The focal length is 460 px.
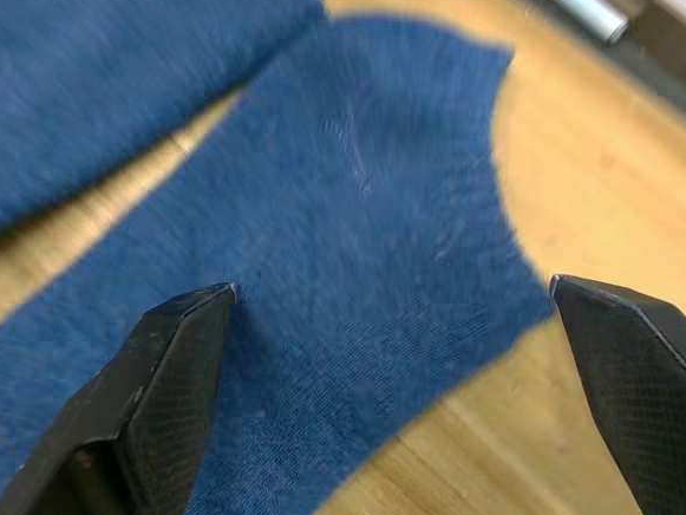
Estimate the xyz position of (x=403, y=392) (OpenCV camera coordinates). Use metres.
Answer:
(0.013, 0.030, 0.102)

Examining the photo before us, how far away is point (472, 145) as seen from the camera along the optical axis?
0.118 metres

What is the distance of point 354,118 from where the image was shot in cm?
12.0

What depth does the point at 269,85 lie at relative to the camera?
124 mm

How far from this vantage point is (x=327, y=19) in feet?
0.427

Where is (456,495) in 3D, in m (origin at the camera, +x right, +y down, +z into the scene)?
(0.025, 0.052, 0.100)

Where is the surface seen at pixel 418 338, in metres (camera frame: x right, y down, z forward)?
(0.017, 0.018, 0.104)

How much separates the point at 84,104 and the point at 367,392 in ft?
0.339

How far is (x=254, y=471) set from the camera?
9.7 cm

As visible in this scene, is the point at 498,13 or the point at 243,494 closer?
the point at 243,494

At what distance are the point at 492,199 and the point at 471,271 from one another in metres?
0.020

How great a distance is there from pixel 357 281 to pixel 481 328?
0.100ft

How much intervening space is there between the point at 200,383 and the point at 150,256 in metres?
0.043

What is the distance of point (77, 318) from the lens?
4.14 inches

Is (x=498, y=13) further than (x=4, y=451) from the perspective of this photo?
Yes

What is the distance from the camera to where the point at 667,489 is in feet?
0.217

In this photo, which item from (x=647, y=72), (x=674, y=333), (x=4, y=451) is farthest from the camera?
(x=647, y=72)

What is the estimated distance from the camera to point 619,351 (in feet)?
0.256

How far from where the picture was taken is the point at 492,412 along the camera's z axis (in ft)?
0.338

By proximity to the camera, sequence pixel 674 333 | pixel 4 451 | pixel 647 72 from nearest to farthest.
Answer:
pixel 674 333, pixel 4 451, pixel 647 72

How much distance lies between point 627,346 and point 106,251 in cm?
11.1

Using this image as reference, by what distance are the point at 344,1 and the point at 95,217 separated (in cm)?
9.3
